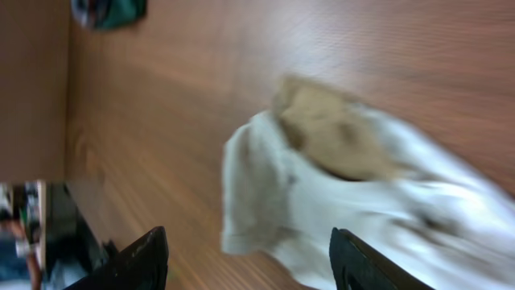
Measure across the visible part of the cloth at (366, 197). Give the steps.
Actual size ≈ 17.8 cm
Endpoints: (224, 197), (508, 197)
Apparent size = 508 - 224 = 284 px
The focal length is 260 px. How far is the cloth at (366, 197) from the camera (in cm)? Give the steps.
Depth = focal length × actual size / apparent size = 260 × 17.8 / 284 = 16.3 cm
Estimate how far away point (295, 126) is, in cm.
21.5
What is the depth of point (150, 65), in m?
0.378
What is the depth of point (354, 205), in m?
0.190
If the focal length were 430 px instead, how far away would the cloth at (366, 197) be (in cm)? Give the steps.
Depth = focal length × actual size / apparent size = 430 × 17.8 / 284 = 27.0 cm
